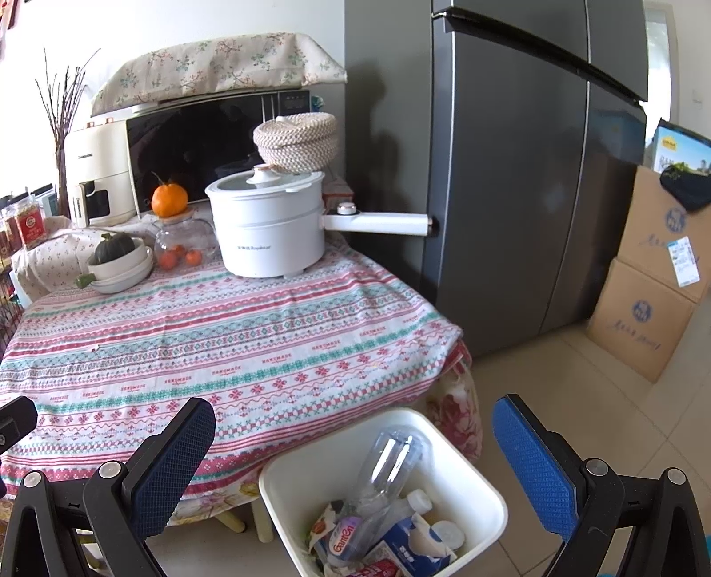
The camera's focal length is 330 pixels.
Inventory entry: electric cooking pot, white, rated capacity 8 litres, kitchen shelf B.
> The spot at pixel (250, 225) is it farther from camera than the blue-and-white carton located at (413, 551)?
yes
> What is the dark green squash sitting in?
A white bowl
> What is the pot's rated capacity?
The pot's rated capacity is 8 litres.
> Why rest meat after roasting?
To keep it juicy
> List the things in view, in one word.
Fridge
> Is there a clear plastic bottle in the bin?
Yes, there is.
